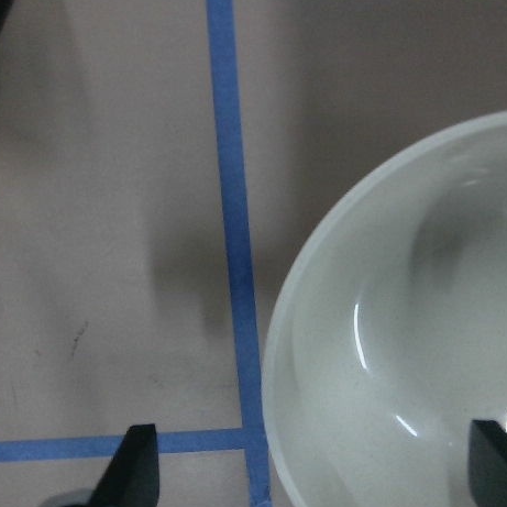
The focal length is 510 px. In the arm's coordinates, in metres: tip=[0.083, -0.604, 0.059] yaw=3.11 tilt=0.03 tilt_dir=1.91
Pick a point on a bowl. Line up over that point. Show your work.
Bowl: pixel (449, 298)
Where the gripper would land: (299, 369)
Offset right in the image: about 0.060 m
Offset up in the image: about 0.030 m
Image right, in the arm's axes = (cos(yaw), sin(yaw)) = (cos(3.11), sin(3.11)) = (-1.000, 0.032)
Image up, in the arm's axes = (-sin(yaw), cos(yaw)) = (-0.032, -1.000)
Move = offset right * image right + offset up * image up = 0.060 * (-1.000, 0.032) + 0.030 * (-0.032, -1.000) = (-0.061, -0.028) m
Goal = tip + move = (0.083, -0.604) + (-0.061, -0.028) = (0.022, -0.632) m
Distance to move = sqrt((-0.061)^2 + (-0.028)^2) = 0.067 m
Already lined up (within 0.02 m)? 0.067 >= 0.02, so no
